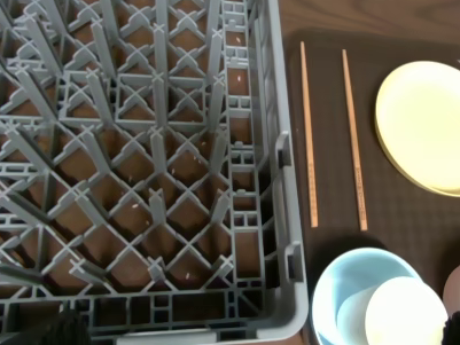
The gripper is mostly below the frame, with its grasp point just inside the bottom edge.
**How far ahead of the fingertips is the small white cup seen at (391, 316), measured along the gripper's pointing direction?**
approximately 6.1 inches

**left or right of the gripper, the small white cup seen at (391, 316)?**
right

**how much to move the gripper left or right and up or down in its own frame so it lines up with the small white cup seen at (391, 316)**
4.1 inches to the right; 5.5 inches down

